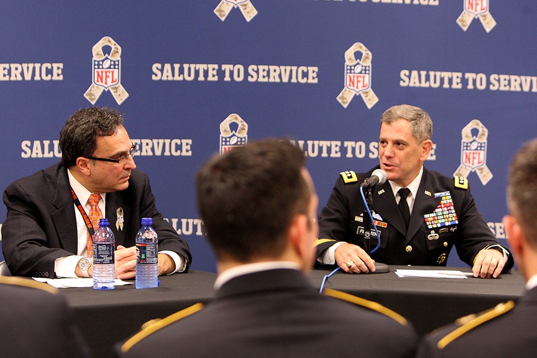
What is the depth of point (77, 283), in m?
4.54
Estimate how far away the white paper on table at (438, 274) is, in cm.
507.8
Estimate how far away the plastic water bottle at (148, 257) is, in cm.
453.5
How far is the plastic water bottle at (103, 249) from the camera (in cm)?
441.8
